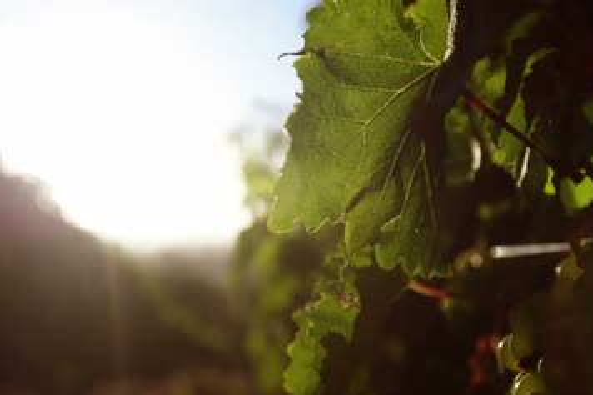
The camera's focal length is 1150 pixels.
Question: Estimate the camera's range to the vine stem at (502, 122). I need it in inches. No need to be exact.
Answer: 18 inches.

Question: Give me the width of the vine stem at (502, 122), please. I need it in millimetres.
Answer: 3 millimetres.

